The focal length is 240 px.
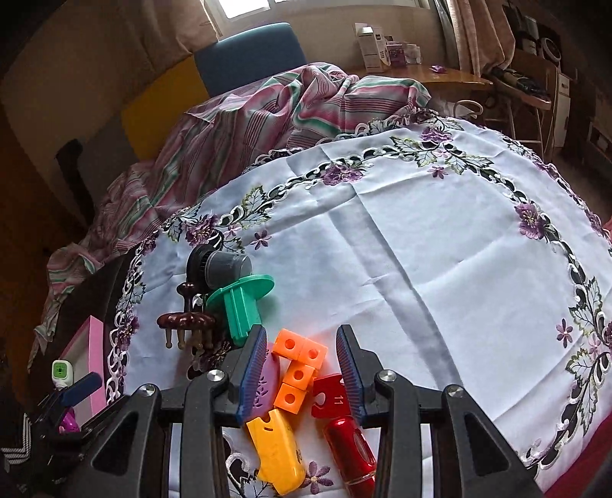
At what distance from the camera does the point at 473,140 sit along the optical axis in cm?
29.6

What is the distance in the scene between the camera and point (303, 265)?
0.836 ft

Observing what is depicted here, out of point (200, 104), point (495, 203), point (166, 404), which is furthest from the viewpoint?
point (200, 104)

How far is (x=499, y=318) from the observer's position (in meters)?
0.150

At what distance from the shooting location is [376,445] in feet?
0.434

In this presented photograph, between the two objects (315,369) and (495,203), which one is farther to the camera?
(495,203)

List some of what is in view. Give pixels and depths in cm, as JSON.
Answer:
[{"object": "orange blocks", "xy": [300, 364], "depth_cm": 17.2}]

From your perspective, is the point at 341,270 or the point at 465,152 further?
the point at 465,152

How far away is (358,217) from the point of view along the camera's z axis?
270mm

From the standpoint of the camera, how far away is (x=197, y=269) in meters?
0.238

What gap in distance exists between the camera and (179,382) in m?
0.209

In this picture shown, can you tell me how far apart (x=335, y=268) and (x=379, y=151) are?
0.767 ft

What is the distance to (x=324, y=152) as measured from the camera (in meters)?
0.370

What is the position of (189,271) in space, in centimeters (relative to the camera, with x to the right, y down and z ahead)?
(-12.2, 0.5, 23.8)

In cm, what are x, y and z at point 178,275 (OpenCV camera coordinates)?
(-17.7, 1.2, 30.9)

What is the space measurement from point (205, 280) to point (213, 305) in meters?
0.031

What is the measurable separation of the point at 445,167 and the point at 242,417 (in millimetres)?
369

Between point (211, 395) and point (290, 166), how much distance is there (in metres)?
0.378
